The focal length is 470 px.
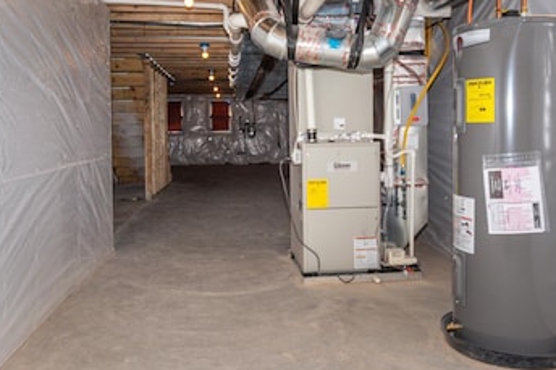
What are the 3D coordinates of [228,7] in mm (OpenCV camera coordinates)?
(-436, -1589, 4046)

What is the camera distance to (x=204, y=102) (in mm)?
12023

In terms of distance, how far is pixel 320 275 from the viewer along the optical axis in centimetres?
328

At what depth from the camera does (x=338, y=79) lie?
3.24 metres

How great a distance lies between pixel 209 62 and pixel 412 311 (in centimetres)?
527

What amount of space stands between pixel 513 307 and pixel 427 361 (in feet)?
1.45

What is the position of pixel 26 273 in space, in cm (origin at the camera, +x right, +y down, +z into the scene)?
(-124, 43, 237)

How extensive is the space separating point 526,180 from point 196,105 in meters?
10.8

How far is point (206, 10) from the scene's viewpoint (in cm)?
426

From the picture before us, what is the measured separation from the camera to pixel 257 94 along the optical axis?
376 inches

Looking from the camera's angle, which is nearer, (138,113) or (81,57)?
(81,57)

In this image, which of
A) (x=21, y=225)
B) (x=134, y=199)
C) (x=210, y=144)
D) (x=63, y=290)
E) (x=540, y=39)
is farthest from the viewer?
(x=210, y=144)

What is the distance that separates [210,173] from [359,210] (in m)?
7.40

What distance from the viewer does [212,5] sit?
3804mm

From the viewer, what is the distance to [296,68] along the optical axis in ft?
10.6

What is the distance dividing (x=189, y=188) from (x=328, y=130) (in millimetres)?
5123

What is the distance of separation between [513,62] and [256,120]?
34.6 feet

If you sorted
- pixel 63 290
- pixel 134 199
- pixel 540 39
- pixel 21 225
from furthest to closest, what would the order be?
pixel 134 199 > pixel 63 290 > pixel 21 225 > pixel 540 39

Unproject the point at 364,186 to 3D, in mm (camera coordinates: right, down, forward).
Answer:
(605, 2, 3247)

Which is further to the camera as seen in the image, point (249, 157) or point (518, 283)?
point (249, 157)

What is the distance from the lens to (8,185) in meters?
2.15

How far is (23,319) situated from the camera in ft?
7.72

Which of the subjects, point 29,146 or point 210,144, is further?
point 210,144
